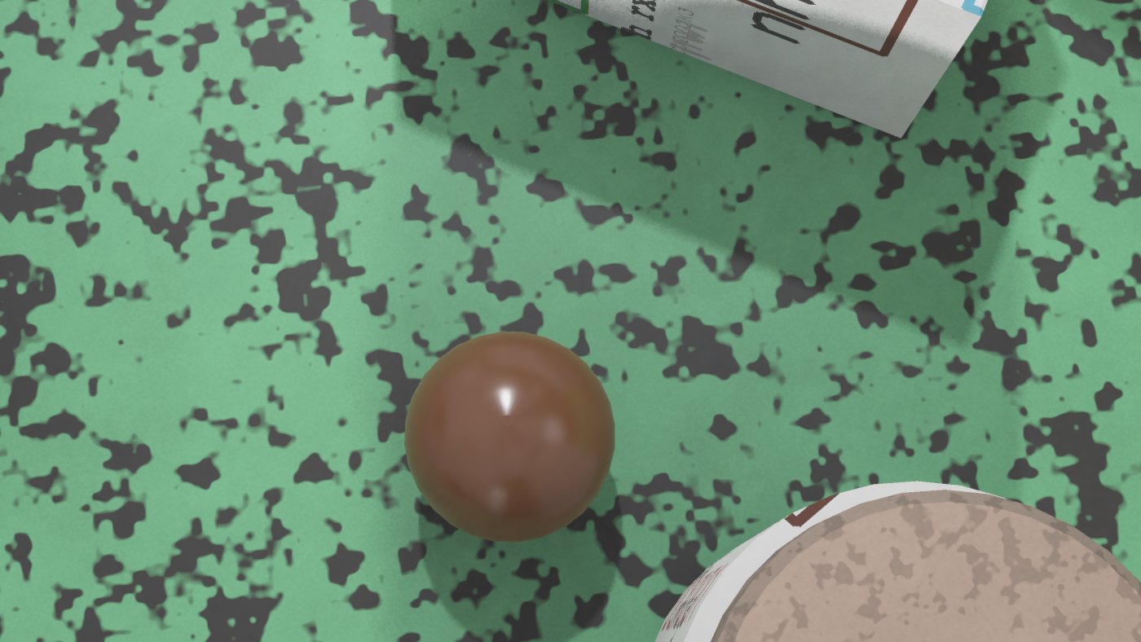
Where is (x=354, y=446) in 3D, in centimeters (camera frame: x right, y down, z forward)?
(-4.7, 2.7, 34.0)

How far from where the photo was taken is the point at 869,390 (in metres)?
0.343

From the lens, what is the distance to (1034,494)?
1.111 feet

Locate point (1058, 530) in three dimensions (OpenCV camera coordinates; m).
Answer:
(0.072, 0.031, 0.230)

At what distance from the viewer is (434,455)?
0.303 meters

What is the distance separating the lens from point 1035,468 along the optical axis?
1.115 ft

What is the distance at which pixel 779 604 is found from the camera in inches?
8.96

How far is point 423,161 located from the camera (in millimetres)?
353

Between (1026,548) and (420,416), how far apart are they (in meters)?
0.124

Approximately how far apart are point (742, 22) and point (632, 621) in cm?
12.9

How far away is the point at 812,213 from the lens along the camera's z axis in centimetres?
35.1

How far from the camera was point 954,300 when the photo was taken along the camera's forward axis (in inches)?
13.68

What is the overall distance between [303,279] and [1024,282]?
0.160 meters

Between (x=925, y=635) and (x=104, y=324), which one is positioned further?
(x=104, y=324)

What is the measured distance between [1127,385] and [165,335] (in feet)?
0.695

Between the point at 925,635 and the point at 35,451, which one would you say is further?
the point at 35,451

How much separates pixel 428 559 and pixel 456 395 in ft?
0.163

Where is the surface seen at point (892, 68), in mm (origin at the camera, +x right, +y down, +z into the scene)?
(66, -52, 322)

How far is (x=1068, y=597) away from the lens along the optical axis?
228 mm

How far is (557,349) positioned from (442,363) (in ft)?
0.076

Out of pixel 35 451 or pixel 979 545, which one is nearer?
pixel 979 545
